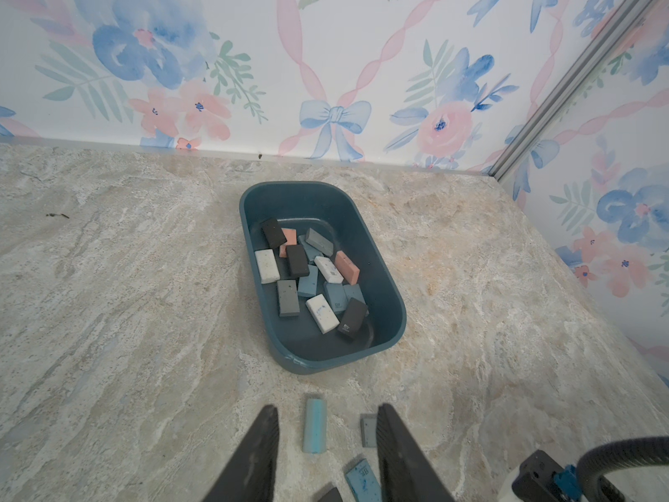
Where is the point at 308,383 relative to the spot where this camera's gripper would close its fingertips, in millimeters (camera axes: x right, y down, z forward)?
(-28, 87, 218)

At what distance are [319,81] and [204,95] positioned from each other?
7.46 inches

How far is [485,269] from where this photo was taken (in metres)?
0.52

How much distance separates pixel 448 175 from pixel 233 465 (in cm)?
72.1

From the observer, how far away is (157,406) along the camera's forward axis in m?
0.26

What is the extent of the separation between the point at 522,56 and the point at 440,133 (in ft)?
0.62

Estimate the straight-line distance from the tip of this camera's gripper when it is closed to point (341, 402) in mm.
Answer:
242

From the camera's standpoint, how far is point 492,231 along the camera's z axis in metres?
0.60

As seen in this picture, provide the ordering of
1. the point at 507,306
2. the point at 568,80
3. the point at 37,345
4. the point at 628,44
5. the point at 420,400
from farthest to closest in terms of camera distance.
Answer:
the point at 568,80 > the point at 628,44 > the point at 507,306 > the point at 420,400 > the point at 37,345

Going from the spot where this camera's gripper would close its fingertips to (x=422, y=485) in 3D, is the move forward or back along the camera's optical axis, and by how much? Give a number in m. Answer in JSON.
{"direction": "back", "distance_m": 0.033}

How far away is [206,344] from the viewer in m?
0.30

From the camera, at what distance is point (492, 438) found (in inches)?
13.36

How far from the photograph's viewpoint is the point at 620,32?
562mm

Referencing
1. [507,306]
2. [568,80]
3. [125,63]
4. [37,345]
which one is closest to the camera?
[37,345]

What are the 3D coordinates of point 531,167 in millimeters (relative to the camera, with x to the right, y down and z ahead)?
(503, -199, 732)

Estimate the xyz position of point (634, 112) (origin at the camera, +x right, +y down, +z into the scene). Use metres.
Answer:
(0.581, -0.251, 0.560)

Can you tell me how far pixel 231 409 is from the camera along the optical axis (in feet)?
0.91

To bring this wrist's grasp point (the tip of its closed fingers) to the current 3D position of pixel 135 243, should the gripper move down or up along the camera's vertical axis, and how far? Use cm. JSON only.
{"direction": "up", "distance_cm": 6.1}

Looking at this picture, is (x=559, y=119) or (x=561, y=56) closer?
(x=561, y=56)

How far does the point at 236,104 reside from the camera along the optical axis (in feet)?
1.55

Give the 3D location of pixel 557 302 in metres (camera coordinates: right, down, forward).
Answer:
(0.414, 0.090, 0.527)

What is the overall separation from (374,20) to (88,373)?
56.9cm

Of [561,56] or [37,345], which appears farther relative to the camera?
[561,56]

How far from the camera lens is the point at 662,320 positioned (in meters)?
0.53

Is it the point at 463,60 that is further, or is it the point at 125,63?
the point at 463,60

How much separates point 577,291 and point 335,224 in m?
0.51

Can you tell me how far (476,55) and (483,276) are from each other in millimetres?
392
